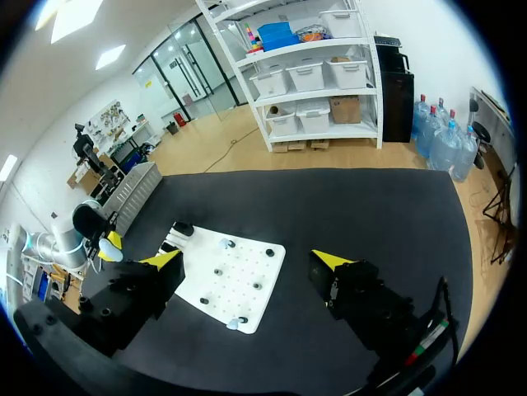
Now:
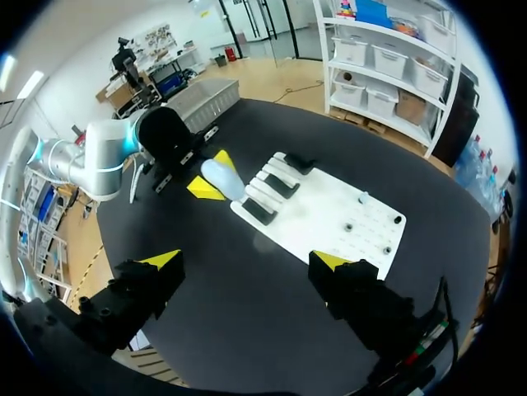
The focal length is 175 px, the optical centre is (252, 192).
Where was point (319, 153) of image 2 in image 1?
[207, 212]
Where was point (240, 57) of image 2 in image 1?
[188, 120]
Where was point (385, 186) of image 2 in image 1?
[262, 221]
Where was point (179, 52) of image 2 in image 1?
[133, 128]
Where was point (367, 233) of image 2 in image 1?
[239, 273]
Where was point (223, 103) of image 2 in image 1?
[148, 186]
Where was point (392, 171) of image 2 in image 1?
[272, 202]
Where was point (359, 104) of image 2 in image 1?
[296, 130]
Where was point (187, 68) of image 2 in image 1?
[144, 142]
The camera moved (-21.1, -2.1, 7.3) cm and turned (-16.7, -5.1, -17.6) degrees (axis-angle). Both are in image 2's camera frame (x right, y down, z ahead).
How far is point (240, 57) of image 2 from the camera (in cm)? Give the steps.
Same point in image 1: (188, 120)
Lens distortion: too large to triangulate
Depth ~ 334.6 cm
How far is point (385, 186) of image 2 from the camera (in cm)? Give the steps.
Same point in image 1: (262, 221)
Lens distortion: too large to triangulate
Depth ~ 26.5 cm
